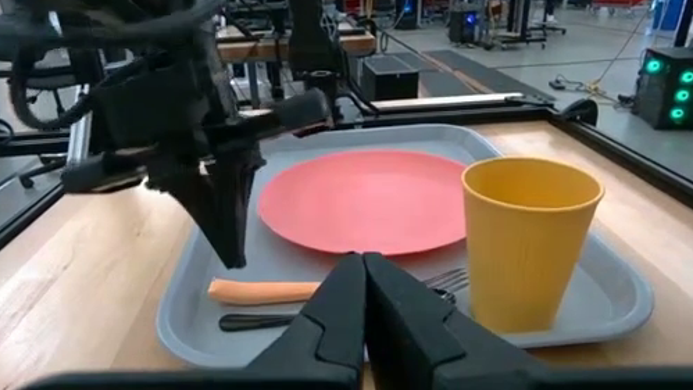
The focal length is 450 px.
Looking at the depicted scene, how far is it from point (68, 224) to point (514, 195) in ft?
1.533

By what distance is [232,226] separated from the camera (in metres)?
0.312

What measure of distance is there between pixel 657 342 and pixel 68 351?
0.409m

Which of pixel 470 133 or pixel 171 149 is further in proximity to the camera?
pixel 470 133

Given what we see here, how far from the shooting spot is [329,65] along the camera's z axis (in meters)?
0.699

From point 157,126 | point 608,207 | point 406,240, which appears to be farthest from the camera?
point 608,207

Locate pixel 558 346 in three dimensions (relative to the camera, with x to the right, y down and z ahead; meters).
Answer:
(0.143, 0.102, 0.307)

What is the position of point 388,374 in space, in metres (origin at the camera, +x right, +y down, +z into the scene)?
(0.008, 0.033, 0.083)

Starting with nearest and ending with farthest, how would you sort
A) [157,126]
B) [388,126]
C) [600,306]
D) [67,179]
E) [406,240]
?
1. [157,126]
2. [67,179]
3. [600,306]
4. [406,240]
5. [388,126]

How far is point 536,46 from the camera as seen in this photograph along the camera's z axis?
503.6 cm

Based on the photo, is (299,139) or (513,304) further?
(299,139)

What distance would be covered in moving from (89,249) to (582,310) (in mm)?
446

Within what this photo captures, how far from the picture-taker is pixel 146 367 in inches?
11.81

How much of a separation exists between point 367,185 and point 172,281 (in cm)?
26.5

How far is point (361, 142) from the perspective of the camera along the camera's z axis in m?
0.684

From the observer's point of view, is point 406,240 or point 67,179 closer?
point 67,179

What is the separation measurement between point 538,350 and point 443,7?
573.1cm

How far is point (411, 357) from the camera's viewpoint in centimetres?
6.9

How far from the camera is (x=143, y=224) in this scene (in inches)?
19.22

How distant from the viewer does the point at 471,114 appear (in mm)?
765

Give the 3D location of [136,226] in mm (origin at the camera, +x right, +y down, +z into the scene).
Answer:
(-230, 35, 482)

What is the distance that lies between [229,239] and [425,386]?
26.8 centimetres

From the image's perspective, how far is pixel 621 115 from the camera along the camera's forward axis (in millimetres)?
3615
